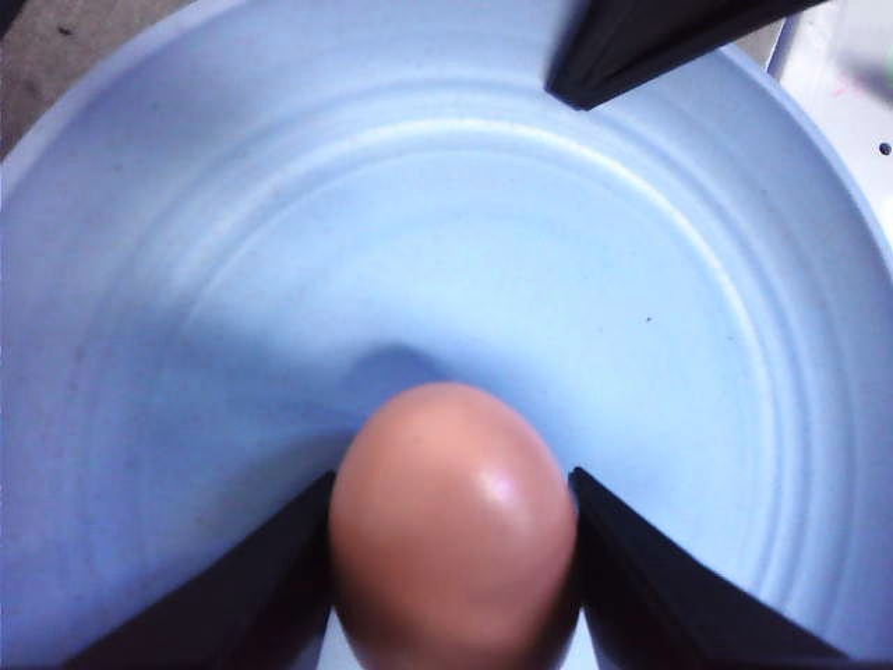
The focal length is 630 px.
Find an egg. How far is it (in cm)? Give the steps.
Location: (454, 512)
Edge pixels: (329, 526), (575, 526)
Span in the image = 575 − 329 = 246 px
True span ≈ 4.0 cm
Distance from the camera = focal length × true span / span in the image = 630 × 4.0 / 246 = 10.2 cm
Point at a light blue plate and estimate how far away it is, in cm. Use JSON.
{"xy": [299, 210], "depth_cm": 14.9}
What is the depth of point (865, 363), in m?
0.17
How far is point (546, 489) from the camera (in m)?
0.10
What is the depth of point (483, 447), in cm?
10.3
